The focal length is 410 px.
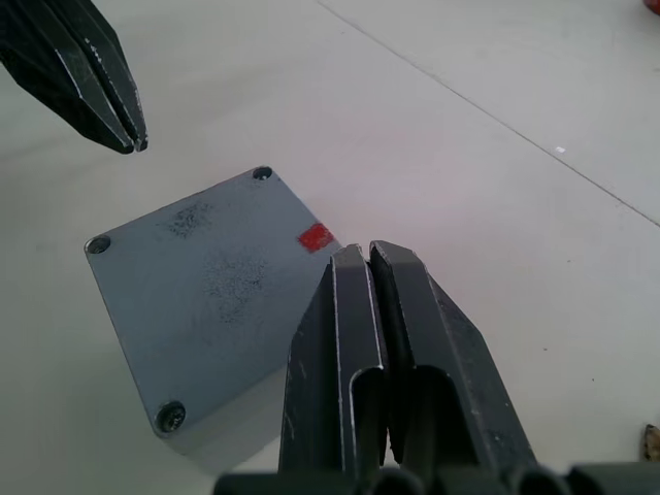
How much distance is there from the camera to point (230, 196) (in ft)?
0.483

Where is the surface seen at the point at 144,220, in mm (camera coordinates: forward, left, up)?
(139, 64, 8)

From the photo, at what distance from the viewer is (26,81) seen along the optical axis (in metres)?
0.118

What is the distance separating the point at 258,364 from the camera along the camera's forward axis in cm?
10.7

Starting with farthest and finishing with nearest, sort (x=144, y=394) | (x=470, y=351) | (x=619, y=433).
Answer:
(x=619, y=433) → (x=144, y=394) → (x=470, y=351)

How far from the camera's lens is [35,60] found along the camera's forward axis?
0.112 m

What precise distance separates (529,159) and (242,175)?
180 mm

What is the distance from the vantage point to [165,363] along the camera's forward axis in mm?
107

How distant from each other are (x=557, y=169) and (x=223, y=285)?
0.211 metres

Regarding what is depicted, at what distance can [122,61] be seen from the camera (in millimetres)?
124

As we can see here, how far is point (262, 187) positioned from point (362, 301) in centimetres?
9.4

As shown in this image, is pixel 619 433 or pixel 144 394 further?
pixel 619 433

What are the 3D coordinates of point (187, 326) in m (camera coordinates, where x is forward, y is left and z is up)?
(0.114, 0.040, -0.024)

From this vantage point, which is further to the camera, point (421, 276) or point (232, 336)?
point (232, 336)

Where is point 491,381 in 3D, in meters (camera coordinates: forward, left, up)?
(0.060, -0.025, -0.021)

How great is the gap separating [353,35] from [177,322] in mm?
310

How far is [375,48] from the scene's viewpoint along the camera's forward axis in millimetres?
325

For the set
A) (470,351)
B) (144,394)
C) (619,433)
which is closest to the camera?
(470,351)

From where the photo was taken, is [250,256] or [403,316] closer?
[403,316]

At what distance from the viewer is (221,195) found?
14.7cm

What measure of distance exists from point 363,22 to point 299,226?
291mm

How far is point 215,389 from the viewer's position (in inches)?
4.05
